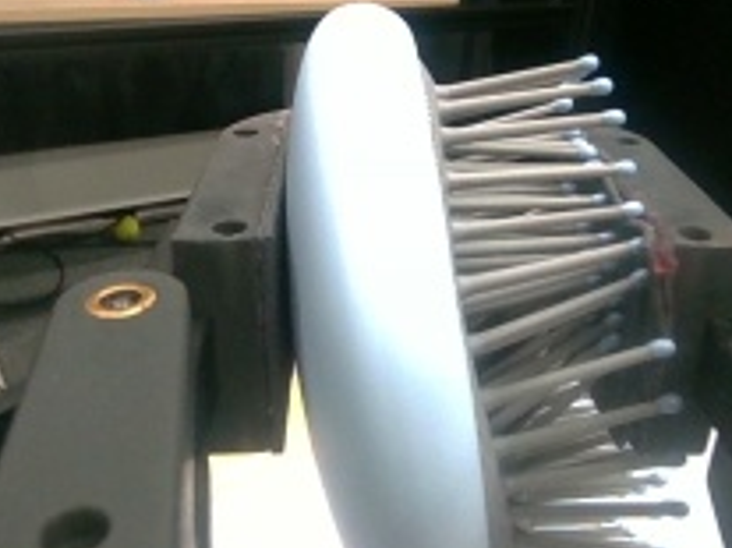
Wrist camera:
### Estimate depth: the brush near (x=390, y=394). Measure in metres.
0.08 metres.

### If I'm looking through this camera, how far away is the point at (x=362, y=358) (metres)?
0.08 metres.

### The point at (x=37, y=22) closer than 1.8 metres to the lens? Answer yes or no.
Yes.

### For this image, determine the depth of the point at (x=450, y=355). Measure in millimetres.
78 millimetres.

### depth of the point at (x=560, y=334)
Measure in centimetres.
9 centimetres.

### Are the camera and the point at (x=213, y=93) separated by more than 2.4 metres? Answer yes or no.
No.

